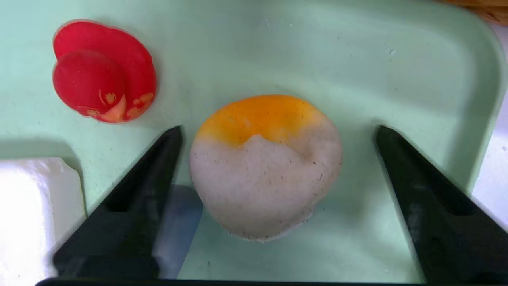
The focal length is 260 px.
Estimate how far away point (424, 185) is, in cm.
8.7
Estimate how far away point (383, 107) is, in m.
0.14
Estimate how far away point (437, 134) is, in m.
0.13
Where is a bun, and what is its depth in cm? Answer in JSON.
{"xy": [266, 167], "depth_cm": 9.6}
